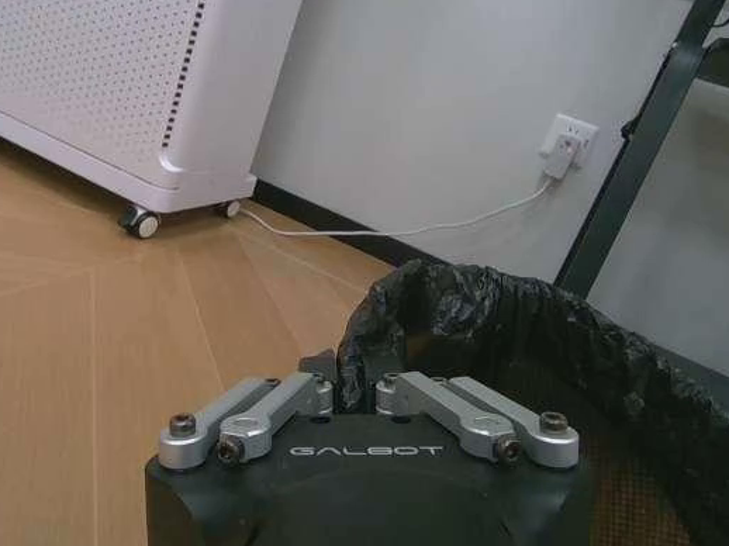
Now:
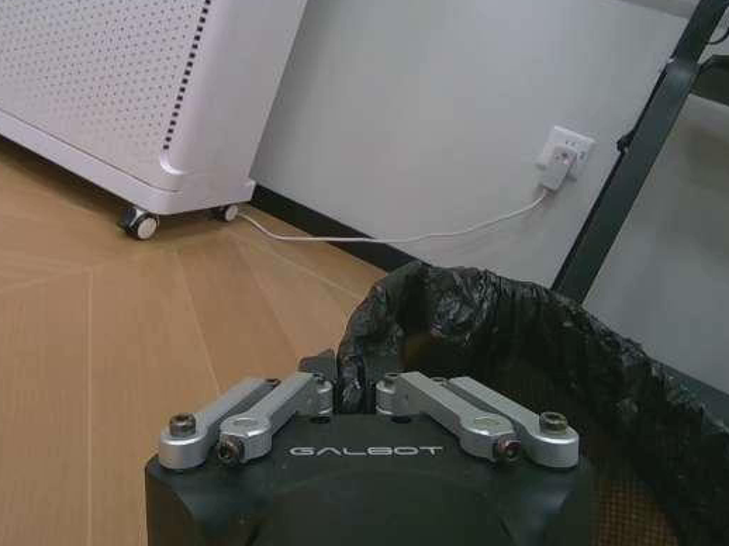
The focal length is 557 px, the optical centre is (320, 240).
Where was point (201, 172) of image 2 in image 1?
[202, 169]
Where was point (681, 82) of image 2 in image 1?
[686, 66]
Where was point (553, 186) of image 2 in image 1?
[557, 175]
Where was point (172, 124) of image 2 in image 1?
[171, 121]
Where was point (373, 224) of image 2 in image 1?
[374, 217]
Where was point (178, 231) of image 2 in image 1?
[179, 229]
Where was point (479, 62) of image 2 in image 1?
[479, 51]
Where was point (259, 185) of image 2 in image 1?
[260, 180]
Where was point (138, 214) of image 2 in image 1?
[139, 213]
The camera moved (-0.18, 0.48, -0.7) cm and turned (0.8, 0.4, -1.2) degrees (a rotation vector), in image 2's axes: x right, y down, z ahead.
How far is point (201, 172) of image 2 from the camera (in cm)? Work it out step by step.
Match in image 1: (202, 169)
Lens distortion: small
Without the rotation = (202, 169) rotated by (-0.8, -0.4, 1.2) degrees = (200, 174)
Disparity in y = 174 - 172 = 2 px, too small to triangulate
Estimated depth ≈ 99.5 cm
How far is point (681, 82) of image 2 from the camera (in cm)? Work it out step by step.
Match in image 1: (686, 66)
Lens distortion: small
Without the rotation = (686, 66) rotated by (-0.8, -0.4, 1.2) degrees = (682, 83)
Disparity in x = 682 - 681 = 1 px, too small to triangulate
Estimated depth ≈ 83.2 cm
